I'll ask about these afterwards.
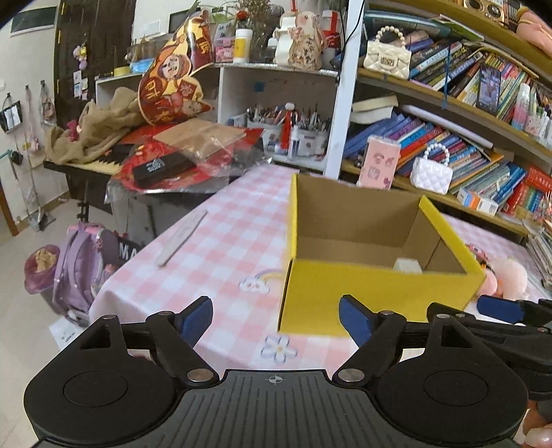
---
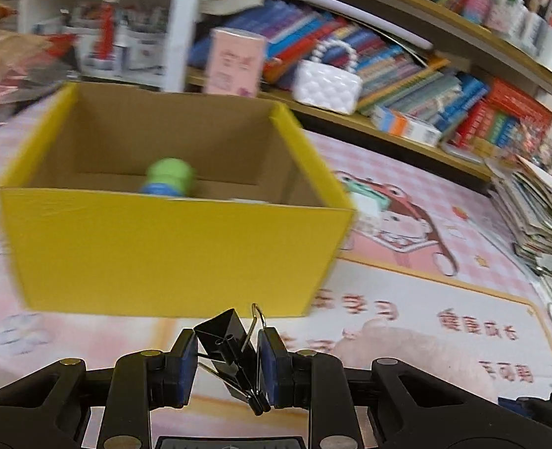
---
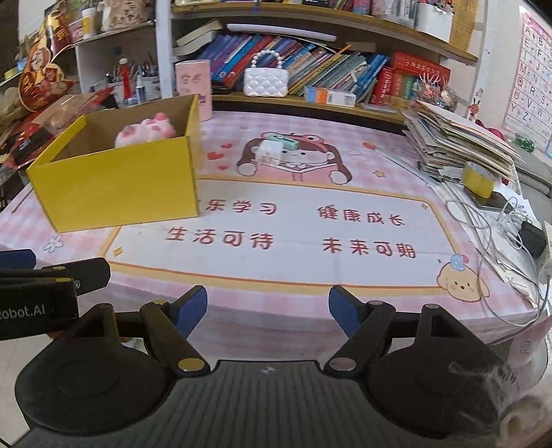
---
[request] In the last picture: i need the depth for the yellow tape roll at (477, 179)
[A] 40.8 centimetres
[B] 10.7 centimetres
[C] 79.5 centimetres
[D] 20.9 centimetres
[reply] [A]
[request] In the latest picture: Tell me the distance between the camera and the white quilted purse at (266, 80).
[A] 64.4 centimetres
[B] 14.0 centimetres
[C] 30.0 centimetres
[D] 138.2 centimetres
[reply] [A]
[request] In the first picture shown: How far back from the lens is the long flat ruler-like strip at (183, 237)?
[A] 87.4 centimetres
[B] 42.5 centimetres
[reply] [B]
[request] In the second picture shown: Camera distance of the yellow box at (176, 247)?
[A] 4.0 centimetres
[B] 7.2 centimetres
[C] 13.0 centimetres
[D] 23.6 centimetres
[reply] [D]
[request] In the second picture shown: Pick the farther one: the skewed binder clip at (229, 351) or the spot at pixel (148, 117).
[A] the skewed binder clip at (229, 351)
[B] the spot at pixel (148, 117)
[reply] [B]
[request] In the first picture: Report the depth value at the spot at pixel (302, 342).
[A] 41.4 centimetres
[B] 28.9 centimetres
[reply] [B]
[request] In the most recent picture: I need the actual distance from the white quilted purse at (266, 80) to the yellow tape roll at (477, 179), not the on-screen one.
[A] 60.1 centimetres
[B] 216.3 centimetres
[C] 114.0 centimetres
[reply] [A]
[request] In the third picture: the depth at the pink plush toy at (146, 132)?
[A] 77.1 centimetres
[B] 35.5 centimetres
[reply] [B]
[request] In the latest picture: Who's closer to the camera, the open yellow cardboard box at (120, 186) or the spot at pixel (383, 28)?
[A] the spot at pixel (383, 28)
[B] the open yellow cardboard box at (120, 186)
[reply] [B]
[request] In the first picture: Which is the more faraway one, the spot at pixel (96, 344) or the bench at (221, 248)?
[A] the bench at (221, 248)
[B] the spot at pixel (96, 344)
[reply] [A]
